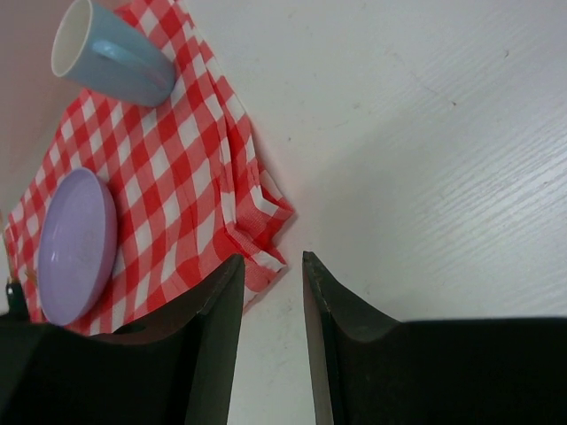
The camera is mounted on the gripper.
Who's farther from the camera here, pixel (511, 164) or the mug seen at (111, 57)? -> The mug seen at (111, 57), it's more distant.
Where along the depth axis is pixel (341, 138), counting from the camera? -> 255 millimetres or so.
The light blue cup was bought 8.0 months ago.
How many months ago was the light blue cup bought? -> 8.0 months ago
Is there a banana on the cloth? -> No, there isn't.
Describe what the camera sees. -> A red and white checked cloth lies rumpled on a pale surface, with a light blue cup tipped on its side and a pale purple dish on top of it. The black fingers of a gripper reach in from the bottom, and the right side of the surface is mostly empty.
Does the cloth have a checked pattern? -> Yes, the cloth is checked in red and white.
What's the depth to the table seen at (443, 133)? -> Its depth is about 213 millimetres.
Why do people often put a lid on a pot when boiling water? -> A lid traps heat, so the water boils sooner.
